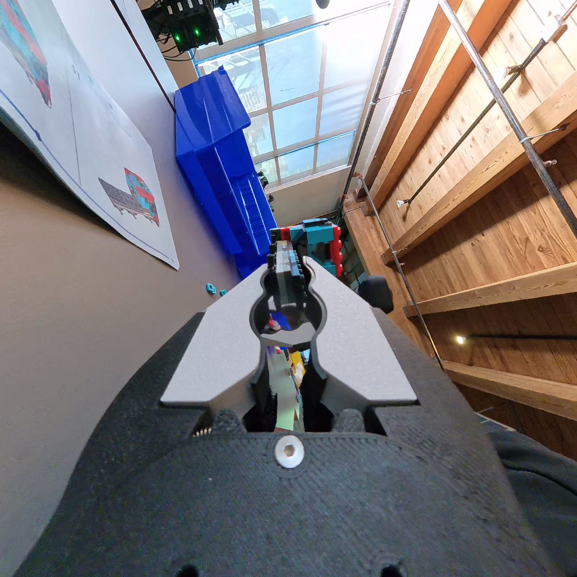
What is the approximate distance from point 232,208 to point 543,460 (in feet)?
1.56

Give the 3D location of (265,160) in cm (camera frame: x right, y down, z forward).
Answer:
(-36.4, -204.8, 388.7)

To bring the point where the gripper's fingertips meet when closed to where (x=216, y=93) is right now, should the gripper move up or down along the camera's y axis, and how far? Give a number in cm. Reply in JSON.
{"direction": "up", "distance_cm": 27.7}

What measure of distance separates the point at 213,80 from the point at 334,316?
467 millimetres

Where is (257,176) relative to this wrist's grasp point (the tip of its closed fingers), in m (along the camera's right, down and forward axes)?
(-0.076, -0.255, 0.435)

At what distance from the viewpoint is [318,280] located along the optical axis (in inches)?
4.41

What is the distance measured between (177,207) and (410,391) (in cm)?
25.8

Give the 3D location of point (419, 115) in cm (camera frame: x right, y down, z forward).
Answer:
(161.5, -212.9, 297.4)

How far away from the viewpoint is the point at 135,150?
0.19m

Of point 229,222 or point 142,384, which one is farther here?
point 229,222

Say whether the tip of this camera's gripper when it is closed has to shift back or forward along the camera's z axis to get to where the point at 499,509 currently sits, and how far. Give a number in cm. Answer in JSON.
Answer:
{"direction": "back", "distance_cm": 10.7}

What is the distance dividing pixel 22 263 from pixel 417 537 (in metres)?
0.12

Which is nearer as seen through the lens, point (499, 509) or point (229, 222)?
point (499, 509)

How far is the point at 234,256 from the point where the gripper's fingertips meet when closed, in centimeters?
36.0

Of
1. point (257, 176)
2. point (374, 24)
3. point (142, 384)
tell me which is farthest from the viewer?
point (374, 24)

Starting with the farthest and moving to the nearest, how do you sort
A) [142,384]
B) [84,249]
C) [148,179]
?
[148,179] → [84,249] → [142,384]

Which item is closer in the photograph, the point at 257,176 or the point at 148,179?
the point at 148,179

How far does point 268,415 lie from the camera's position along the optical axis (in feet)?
1.05

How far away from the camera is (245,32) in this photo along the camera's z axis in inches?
88.24

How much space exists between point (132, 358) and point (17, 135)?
0.300 ft

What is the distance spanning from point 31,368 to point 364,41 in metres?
3.81

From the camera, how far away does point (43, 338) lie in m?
0.08

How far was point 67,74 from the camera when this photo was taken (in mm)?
127

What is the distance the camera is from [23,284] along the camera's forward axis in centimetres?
7.8

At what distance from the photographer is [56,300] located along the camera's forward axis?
8.6 cm

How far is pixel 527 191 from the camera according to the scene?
235.4 centimetres

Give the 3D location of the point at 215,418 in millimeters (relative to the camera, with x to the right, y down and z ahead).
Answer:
(-19, 34, 64)
